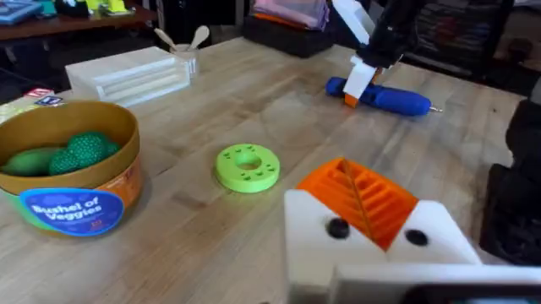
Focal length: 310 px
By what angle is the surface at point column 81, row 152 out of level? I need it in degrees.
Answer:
30
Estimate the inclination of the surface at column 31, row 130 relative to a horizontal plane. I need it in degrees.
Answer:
82
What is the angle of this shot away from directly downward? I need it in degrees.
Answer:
54
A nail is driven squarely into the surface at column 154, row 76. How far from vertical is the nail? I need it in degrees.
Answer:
75
